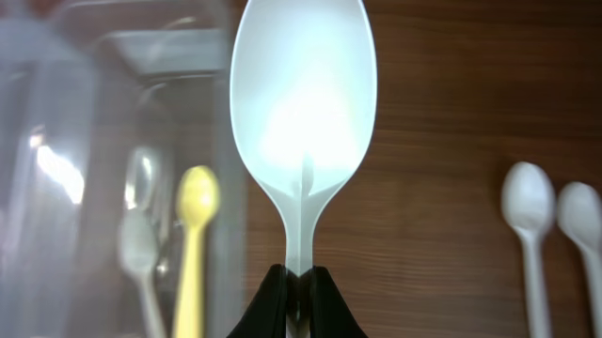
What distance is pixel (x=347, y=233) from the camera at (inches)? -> About 10.7 inches
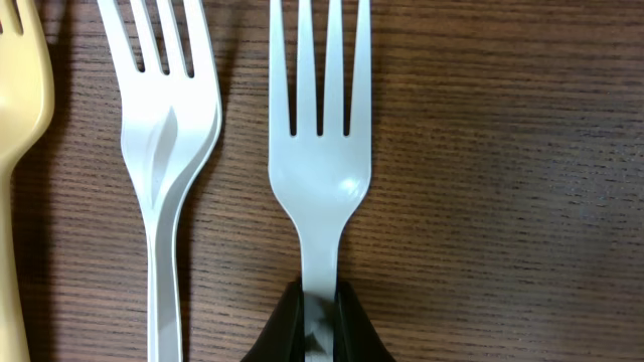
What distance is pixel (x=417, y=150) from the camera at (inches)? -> About 3.6 inches
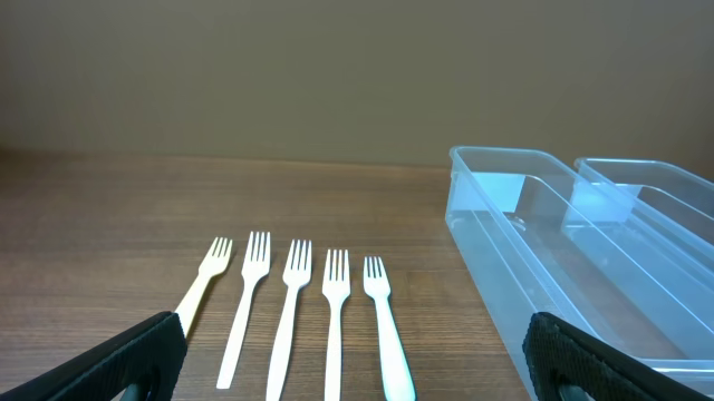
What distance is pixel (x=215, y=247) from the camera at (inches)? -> About 15.8 inches
